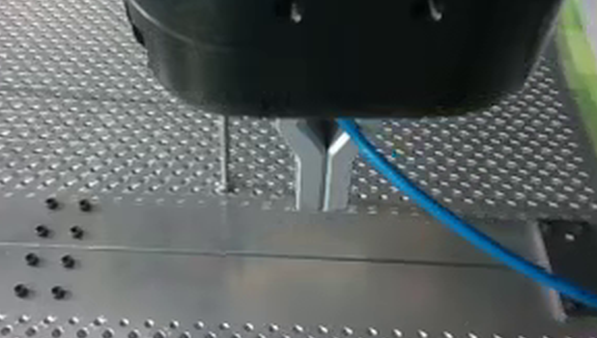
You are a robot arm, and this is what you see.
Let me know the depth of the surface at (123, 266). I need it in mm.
540mm

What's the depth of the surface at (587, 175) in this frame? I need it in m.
0.642m

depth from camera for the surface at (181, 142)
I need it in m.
0.638m

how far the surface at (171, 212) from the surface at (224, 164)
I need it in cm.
6.7cm

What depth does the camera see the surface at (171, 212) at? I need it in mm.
580mm

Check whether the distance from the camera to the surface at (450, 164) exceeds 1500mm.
no

